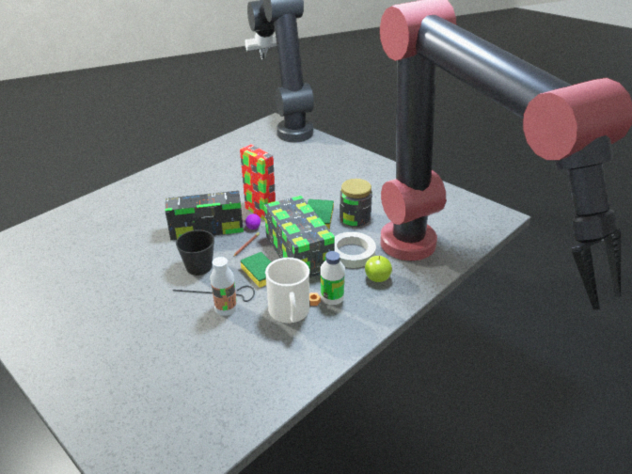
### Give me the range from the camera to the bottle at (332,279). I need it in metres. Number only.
1.22

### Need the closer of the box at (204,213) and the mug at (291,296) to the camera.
mug

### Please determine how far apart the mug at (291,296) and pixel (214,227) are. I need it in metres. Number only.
0.39

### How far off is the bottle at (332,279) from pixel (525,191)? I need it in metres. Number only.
1.89

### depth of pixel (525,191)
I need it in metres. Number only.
2.82

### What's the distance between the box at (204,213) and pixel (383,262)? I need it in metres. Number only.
0.46

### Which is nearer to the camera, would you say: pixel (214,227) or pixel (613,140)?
pixel (613,140)

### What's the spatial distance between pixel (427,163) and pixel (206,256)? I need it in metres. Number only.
0.54

